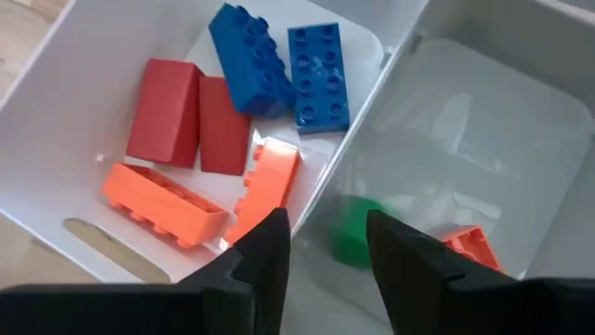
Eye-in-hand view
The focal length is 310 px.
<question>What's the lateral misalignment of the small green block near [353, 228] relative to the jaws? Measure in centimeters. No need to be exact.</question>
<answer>2 cm right, more or less.</answer>
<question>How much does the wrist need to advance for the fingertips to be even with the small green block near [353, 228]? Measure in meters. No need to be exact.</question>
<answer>About 0.06 m.</answer>
